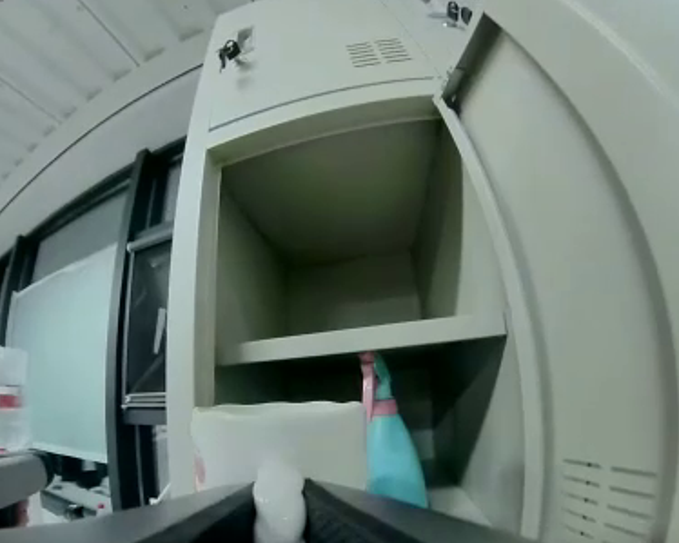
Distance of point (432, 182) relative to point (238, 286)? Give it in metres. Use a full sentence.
The actual distance between point (238, 286) and point (432, 182) is close to 0.320 m.
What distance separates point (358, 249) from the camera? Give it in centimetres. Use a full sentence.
Point (358, 249) sits 61.5 cm from the camera.
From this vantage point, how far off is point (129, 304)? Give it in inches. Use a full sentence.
Measured from the camera, point (129, 304) is 42.7 in away.
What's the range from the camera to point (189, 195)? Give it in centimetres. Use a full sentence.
From the viewpoint of this photo, point (189, 195) is 26.0 cm away.
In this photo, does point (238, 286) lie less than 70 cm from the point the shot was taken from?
Yes
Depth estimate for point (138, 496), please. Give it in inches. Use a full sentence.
The distance between the lens and point (138, 496) is 30.8 in.
